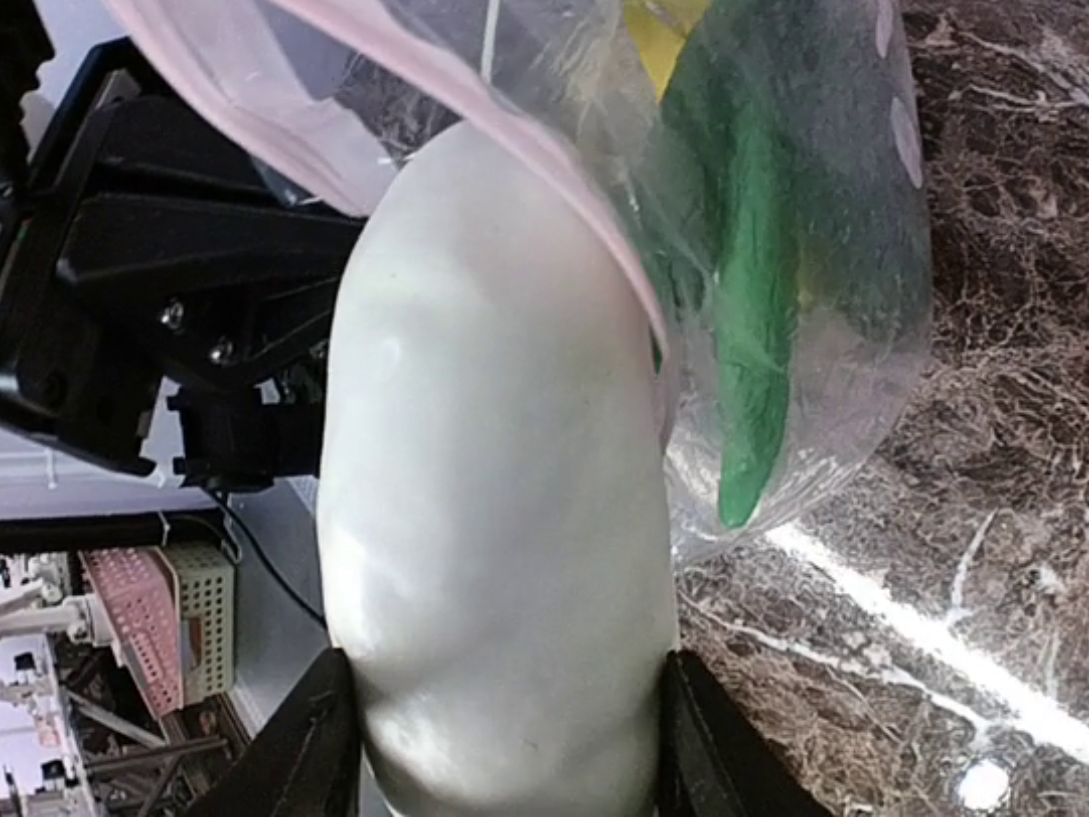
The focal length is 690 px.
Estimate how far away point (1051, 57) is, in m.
0.207
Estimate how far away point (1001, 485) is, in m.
0.225
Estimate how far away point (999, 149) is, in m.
0.228
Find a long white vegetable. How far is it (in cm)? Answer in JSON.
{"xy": [498, 518], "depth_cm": 8.2}
